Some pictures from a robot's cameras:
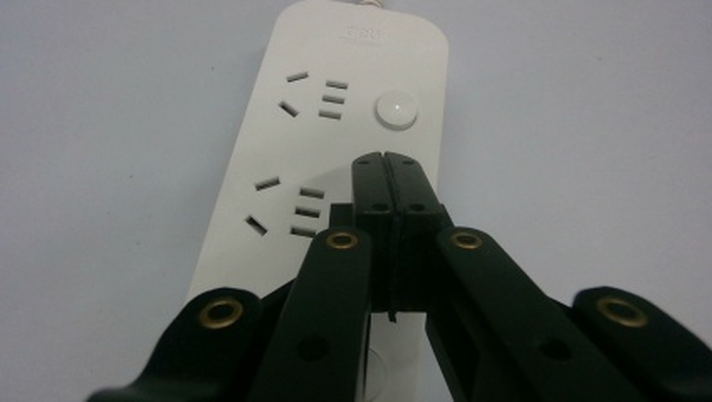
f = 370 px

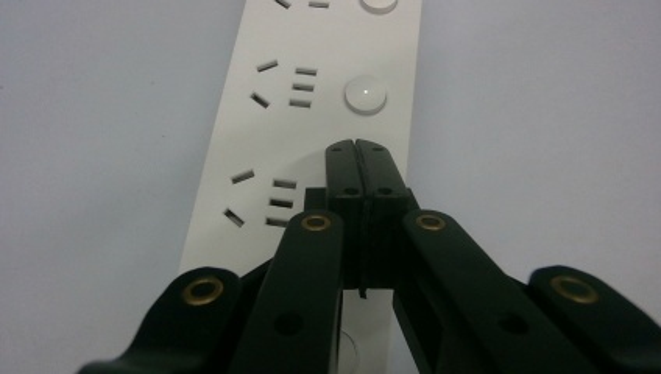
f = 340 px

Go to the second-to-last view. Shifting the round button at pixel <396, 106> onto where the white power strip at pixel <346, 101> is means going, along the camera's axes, 1.8 cm left, 0.2 cm up and 0.1 cm forward.
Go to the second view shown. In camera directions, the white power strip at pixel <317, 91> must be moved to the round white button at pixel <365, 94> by 1.7 cm right, 0.2 cm down and 0.3 cm back.
